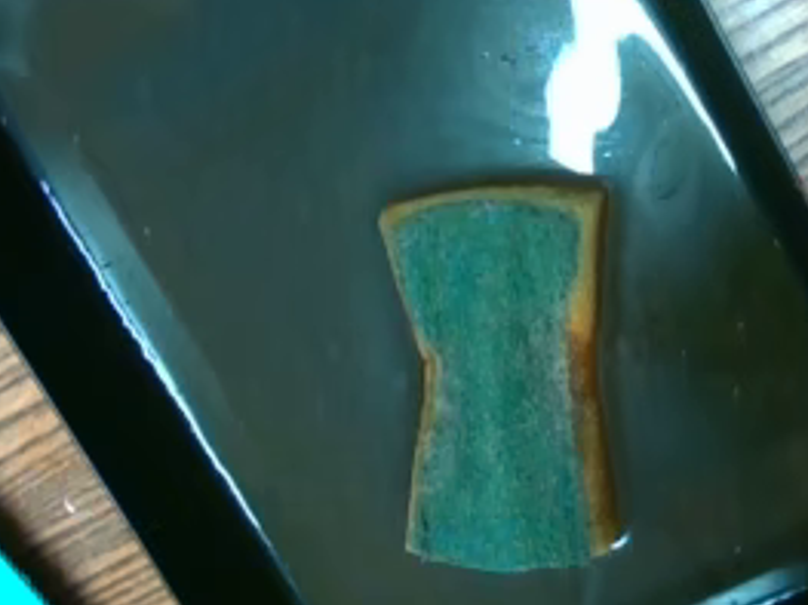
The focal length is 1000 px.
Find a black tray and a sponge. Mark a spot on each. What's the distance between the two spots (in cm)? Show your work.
Black tray: at (195, 35), depth ~ 26.2 cm
Sponge: at (493, 247), depth ~ 25.7 cm
Gap in the image plane ~ 9.7 cm
Depth gap = 26.2 - 25.7 = 0.5 cm
Straight-line distance = sqrt(gap in the image plane**2 + depth gap**2) = sqrt(9.7**2 + 0.5**2) = 9.7 cm
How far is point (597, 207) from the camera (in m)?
0.25
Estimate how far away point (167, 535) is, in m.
0.27
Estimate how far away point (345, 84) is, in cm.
25.9
